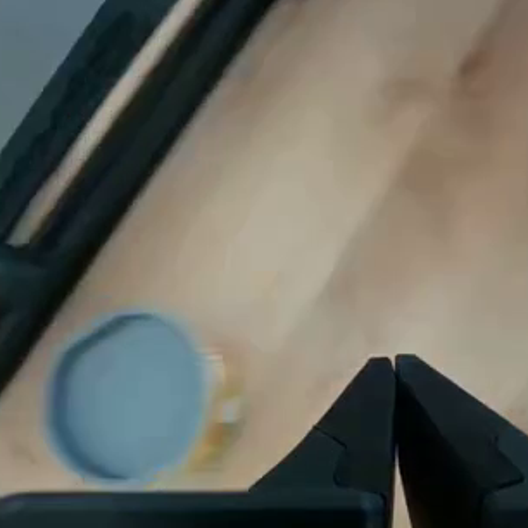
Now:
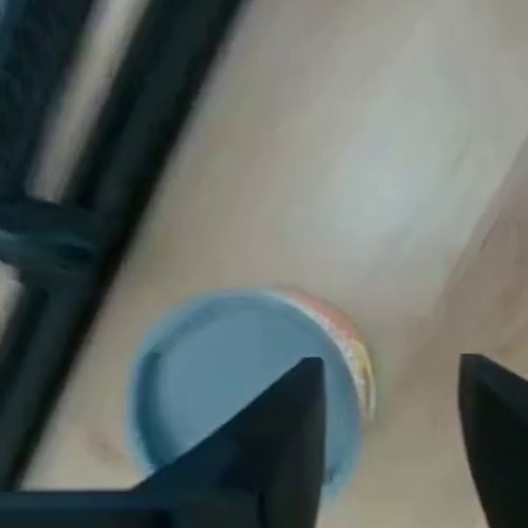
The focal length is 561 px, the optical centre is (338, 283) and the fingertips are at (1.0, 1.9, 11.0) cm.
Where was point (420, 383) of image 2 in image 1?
[272, 400]
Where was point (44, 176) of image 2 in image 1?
[20, 234]
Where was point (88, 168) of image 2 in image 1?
[55, 230]
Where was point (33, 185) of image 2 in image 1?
[13, 238]
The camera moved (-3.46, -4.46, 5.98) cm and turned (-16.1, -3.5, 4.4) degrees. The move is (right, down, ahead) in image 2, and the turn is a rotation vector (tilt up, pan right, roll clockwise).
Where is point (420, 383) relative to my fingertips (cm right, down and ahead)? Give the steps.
Same point in image 1: (272, 400)
Lens distortion: small
Corrected for the turn = (272, 400) rotated by (16.1, 3.5, -4.4) degrees = (311, 244)
Parallax in y = 244 - 383 = -139 px
Pixels from centre = 244 - 283 = -39 px
Depth = (focal length · move down - pixels from centre · move ahead) / parallax = (561 · (-4.46) - (-39) · 5.98) / (-139) = (-2502.06 - (-233.22)) / (-139) = -2268.84 / (-139) = 16.3 cm
Right of the camera = (x - centre x) · depth / focal length = (420 - 338) · 16.3 / 561 = 2.4 cm
Down from the camera = (y - centre y) · depth / focal length = (383 - 283) · 16.3 / 561 = 2.9 cm
Offset = (right, down, depth) - fingertips = (2.4, 2.9, 16.3) - (1.0, 1.9, 11.0) = (1.4, 1.0, 5.3) cm
Between the fingers? no
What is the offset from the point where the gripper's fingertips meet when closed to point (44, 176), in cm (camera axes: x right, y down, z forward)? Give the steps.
Same point in image 1: (20, 234)
Lens distortion: small
Corrected for the turn = (20, 234) rotated by (16.1, 3.5, -4.4) degrees = (38, 96)
Parallax in y = 96 - 176 = -80 px
Pixels from centre = 96 - 283 = -187 px
Depth = (focal length · move down - pixels from centre · move ahead) / parallax = (561 · (-4.46) - (-187) · 5.98) / (-80) = (-2502.06 - (-1118.26)) / (-80) = -1383.8 / (-80) = 17.3 cm
Right of the camera = (x - centre x) · depth / focal length = (44 - 338) · 17.3 / 561 = -9.1 cm
Down from the camera = (y - centre y) · depth / focal length = (176 - 283) · 17.3 / 561 = -3.3 cm
Offset = (right, down, depth) - fingertips = (-9.1, -3.3, 17.3) - (1.0, 1.9, 11.0) = (-10.1, -5.2, 6.3) cm
Between the fingers? no
